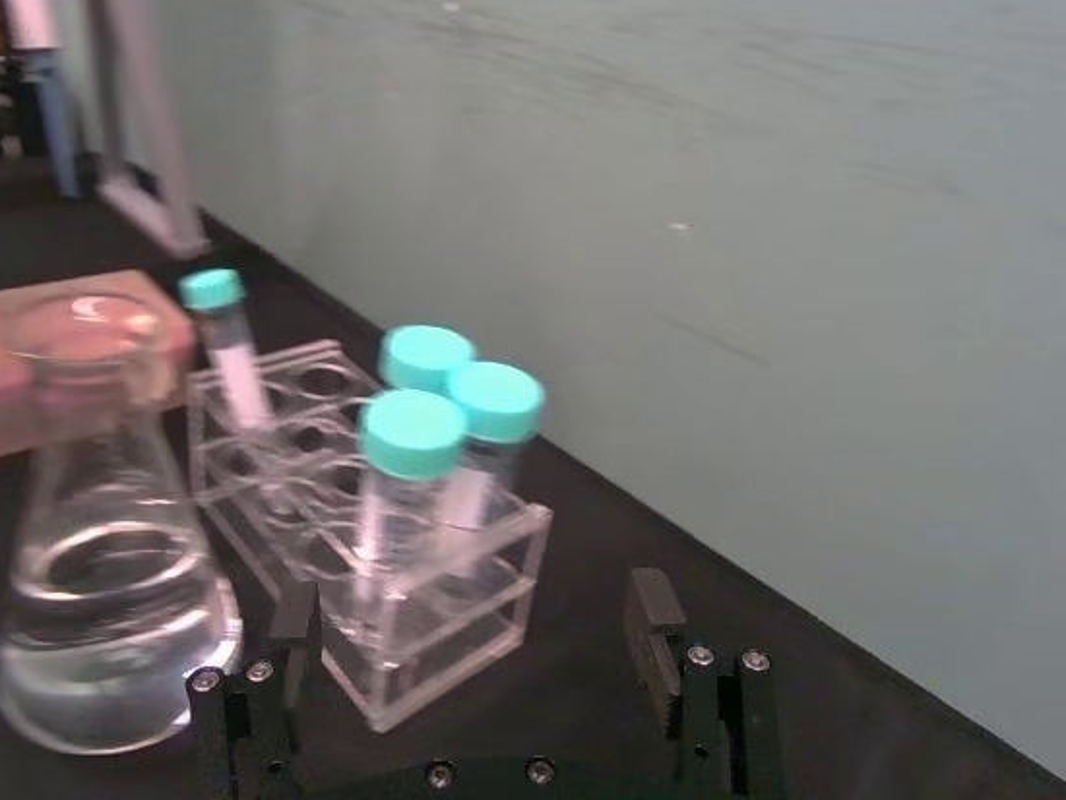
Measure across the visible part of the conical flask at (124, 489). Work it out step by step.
True span ≈ 15.5 cm
Edge pixels: (113, 752), (133, 299)
Span in pixels = √((133 - 113)² + (752 - 299)²) = 453 px
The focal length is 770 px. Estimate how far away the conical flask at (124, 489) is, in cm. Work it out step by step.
Depth = focal length · true span / span in pixels = 770 · 15.5 / 453 = 26.3 cm
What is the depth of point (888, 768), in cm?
29.6
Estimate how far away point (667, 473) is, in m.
0.75
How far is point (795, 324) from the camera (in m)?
0.61
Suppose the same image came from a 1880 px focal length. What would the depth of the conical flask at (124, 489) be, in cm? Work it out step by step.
Depth = focal length · true span / span in pixels = 1880 · 15.5 / 453 = 64.3 cm
